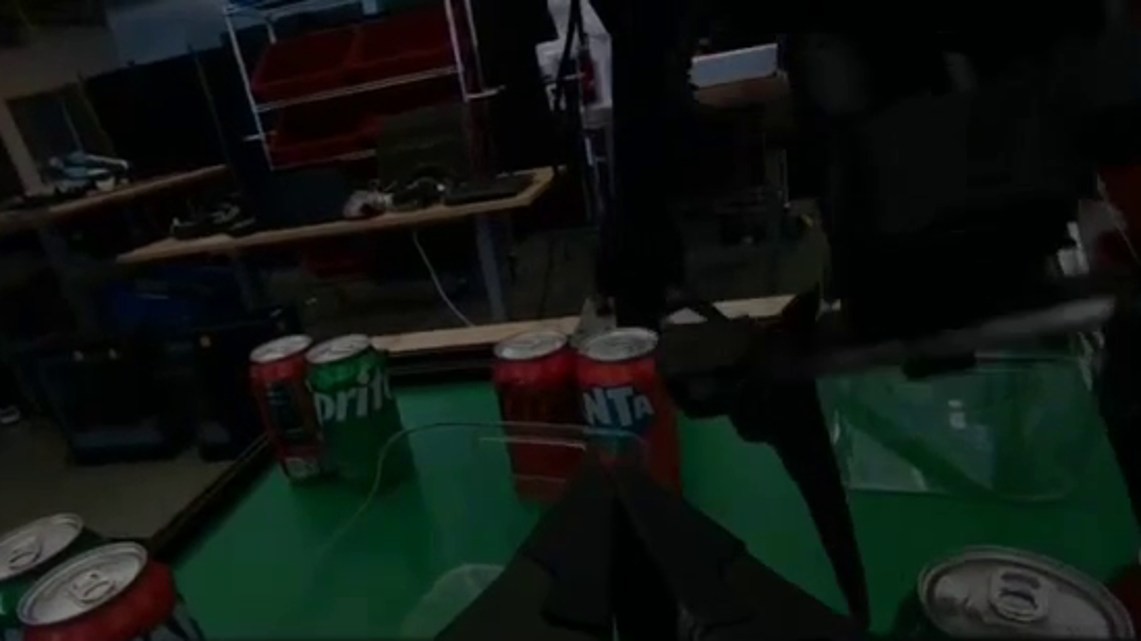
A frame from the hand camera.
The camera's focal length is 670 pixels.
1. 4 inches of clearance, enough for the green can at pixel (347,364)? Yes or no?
yes
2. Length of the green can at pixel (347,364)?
5.0 inches
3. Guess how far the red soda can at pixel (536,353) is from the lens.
19.0 inches
